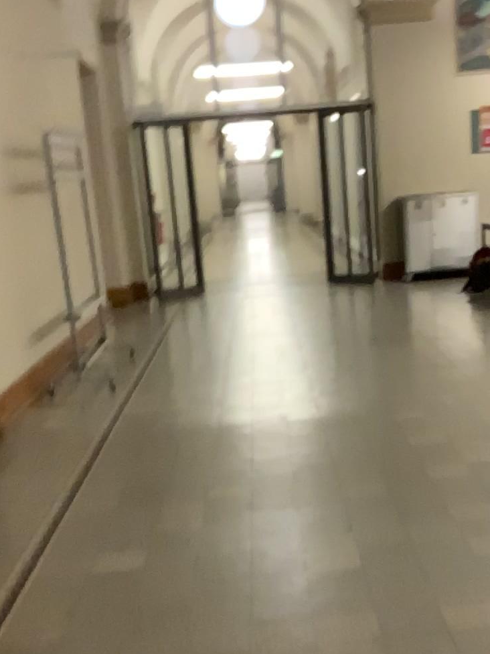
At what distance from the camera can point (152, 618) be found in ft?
11.6

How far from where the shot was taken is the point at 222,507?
15.2 feet

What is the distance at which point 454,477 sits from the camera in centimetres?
470

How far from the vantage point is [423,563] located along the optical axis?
375 cm
